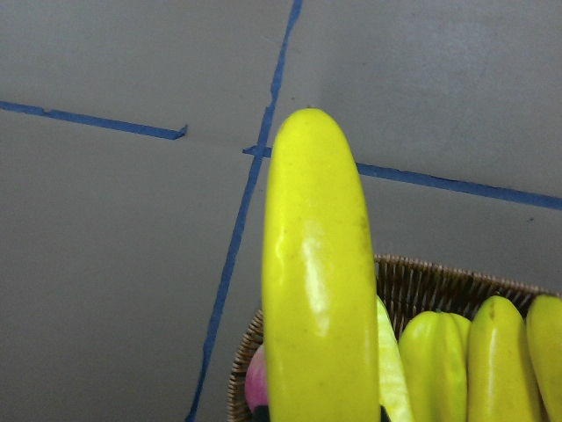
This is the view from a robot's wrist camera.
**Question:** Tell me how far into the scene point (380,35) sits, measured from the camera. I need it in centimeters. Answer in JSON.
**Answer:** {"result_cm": 39.1}

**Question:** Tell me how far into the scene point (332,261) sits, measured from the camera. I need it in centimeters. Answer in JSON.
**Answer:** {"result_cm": 13.0}

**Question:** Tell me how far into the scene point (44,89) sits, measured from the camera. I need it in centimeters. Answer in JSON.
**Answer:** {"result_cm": 47.4}

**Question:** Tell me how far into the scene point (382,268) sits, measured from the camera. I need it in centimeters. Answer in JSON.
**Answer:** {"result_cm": 31.7}

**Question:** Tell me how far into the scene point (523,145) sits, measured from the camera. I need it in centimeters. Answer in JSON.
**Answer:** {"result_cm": 34.5}

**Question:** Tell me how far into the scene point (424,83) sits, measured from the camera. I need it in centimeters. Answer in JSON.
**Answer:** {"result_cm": 37.3}

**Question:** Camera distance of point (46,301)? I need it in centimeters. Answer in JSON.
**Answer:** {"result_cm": 42.6}

